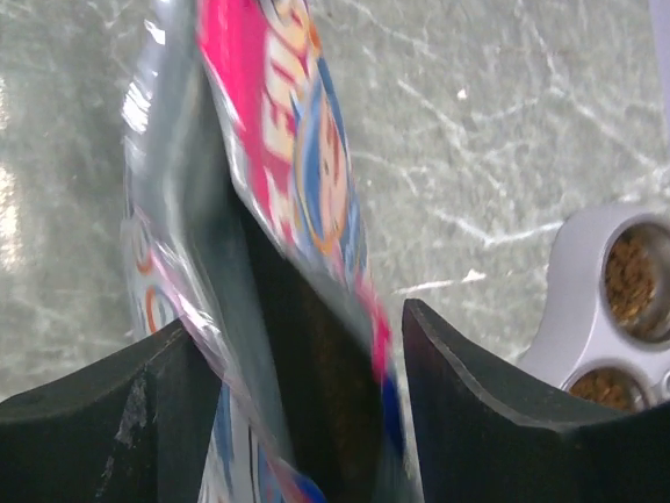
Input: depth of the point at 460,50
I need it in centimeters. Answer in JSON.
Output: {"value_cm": 49.5}
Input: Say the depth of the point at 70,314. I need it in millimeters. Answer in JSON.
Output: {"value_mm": 374}
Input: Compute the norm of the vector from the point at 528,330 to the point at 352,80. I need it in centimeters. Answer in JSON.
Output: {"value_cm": 29.7}
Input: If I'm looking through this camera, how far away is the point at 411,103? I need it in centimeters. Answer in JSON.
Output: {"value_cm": 47.5}
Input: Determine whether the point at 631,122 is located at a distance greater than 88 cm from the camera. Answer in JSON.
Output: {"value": false}
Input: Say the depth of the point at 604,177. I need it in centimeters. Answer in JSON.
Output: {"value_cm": 54.5}
